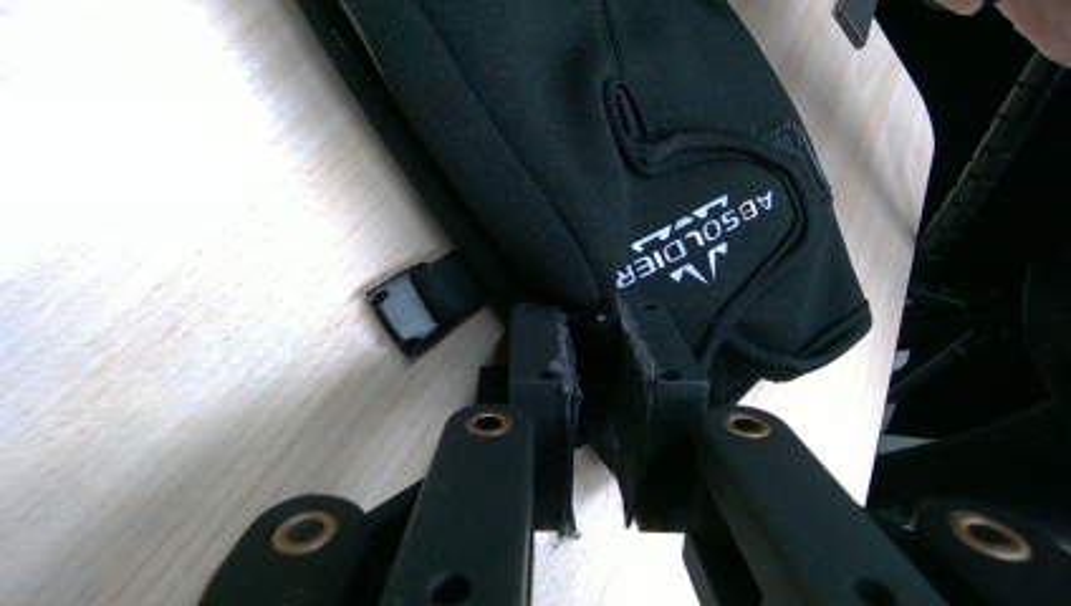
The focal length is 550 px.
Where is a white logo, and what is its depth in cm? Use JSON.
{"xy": [683, 241], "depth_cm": 10.1}
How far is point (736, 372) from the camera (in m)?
0.116
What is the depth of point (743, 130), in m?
0.119
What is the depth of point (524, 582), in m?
0.049
